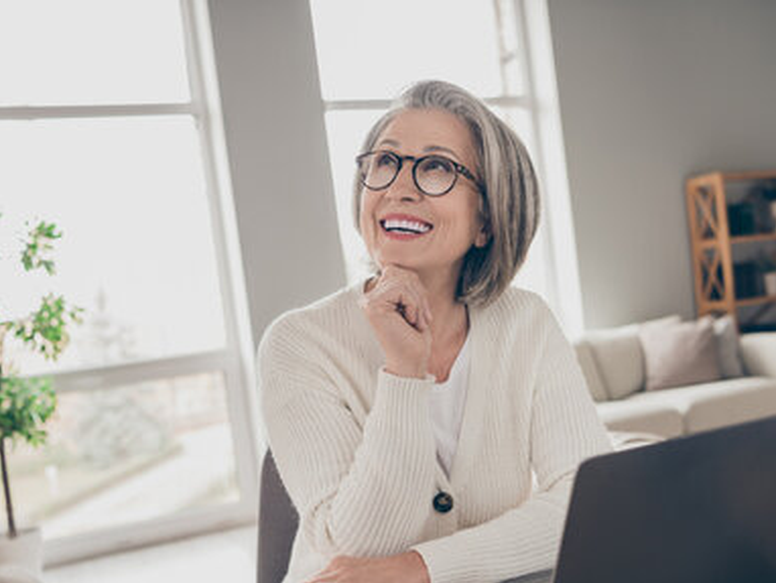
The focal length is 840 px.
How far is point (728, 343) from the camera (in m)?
4.660
